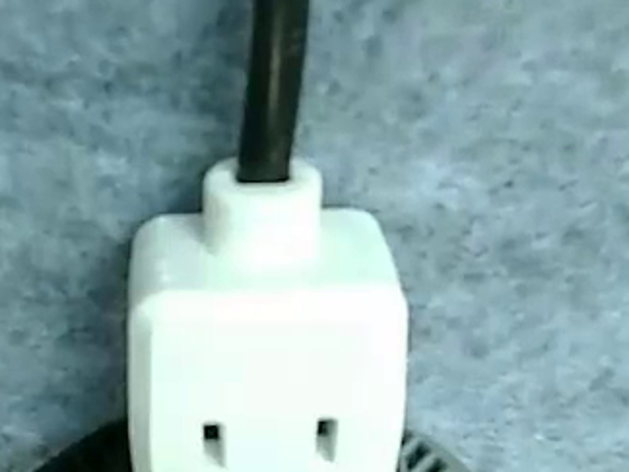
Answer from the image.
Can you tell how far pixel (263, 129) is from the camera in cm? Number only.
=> 9.6
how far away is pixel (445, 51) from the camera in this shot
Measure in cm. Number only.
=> 10.7
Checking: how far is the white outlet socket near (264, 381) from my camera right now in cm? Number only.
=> 10.0
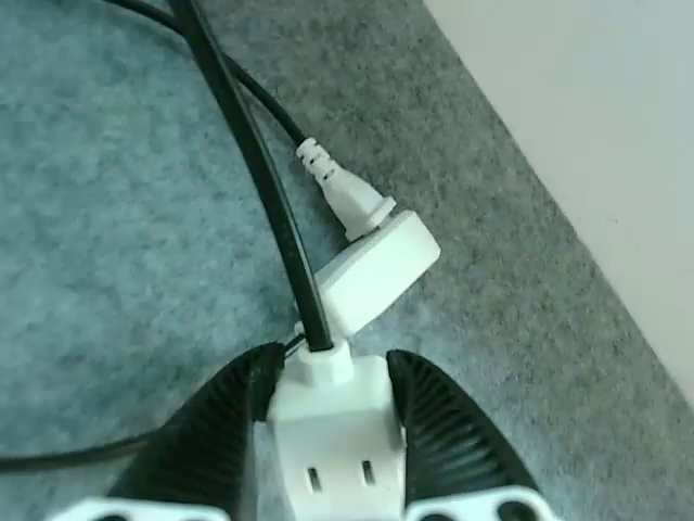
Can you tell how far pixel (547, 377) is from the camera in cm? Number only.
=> 23.6
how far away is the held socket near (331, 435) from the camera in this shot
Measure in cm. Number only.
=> 10.8
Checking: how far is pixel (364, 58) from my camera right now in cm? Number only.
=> 20.1
